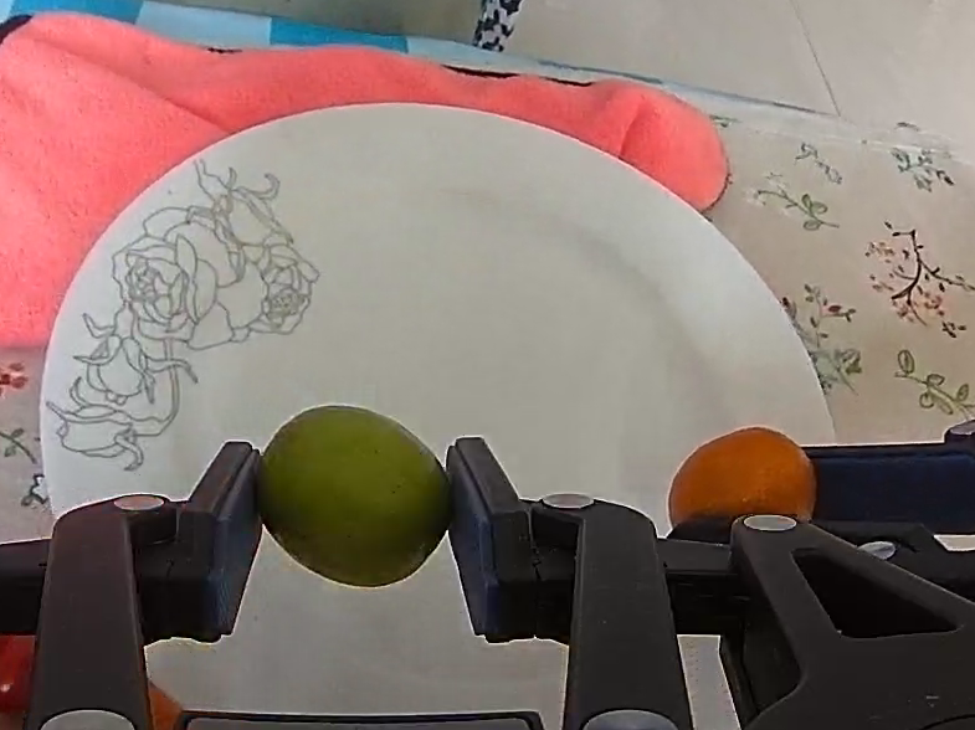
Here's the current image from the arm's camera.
If a detector's box for the orange seen at <749, 471> landed squarely on the green fruit seen at <349, 494>, is the box displaced to the right or left of where it belongs?
A) right
B) left
Answer:
B) left
To centre the orange seen at <749, 471> in the frame, would a left or right pan of the camera help?
A) left
B) right
Answer:
B) right
